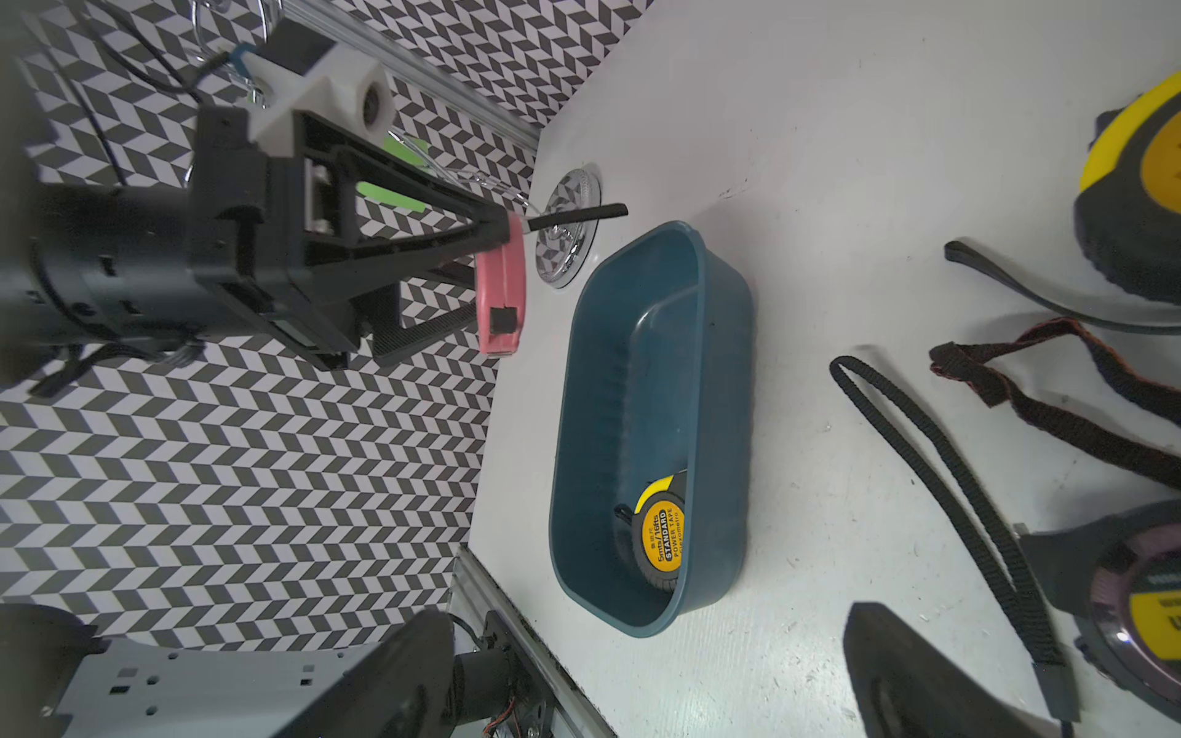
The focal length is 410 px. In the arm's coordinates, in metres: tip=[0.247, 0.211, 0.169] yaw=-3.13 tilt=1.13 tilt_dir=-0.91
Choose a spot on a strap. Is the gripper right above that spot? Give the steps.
Strap: at (1010, 577)
Going straight down, the gripper lands at: (897, 581)
Offset right in the image: about 0.042 m
Offset up in the image: about 0.005 m
Image right, in the arm's axes = (cos(yaw), sin(yaw)) = (cos(-3.13), sin(-3.13)) = (-1.000, -0.012)
Image up, in the arm's axes = (-sin(yaw), cos(yaw)) = (0.012, -1.000)
Move = offset right * image right + offset up * image up = 0.042 * (-1.000, -0.012) + 0.005 * (0.012, -1.000) = (-0.042, -0.006) m
Target = tip + move = (0.247, 0.211) + (-0.042, -0.006) = (0.205, 0.205) m
Length of the move = sqrt((-0.042)^2 + (-0.006)^2) = 0.042 m
Lined up (within 0.02 m)? 0.042 >= 0.02, so no
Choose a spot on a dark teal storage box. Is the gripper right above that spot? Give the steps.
Dark teal storage box: at (662, 334)
Going straight down, the gripper lands at: (897, 581)
Offset right in the image: about -0.140 m
Offset up in the image: about 0.167 m
Image right, in the arm's axes = (cos(yaw), sin(yaw)) = (cos(-3.13), sin(-3.13)) = (-1.000, -0.012)
Image up, in the arm's axes = (-sin(yaw), cos(yaw)) = (0.012, -1.000)
Move = offset right * image right + offset up * image up = -0.140 * (-1.000, -0.012) + 0.167 * (0.012, -1.000) = (0.142, -0.165) m
Target = tip + move = (0.247, 0.211) + (0.142, -0.165) = (0.389, 0.046) m
Length of the move = sqrt(0.142^2 + (-0.165)^2) = 0.218 m
Lined up (within 0.02 m)? 0.218 >= 0.02, so no
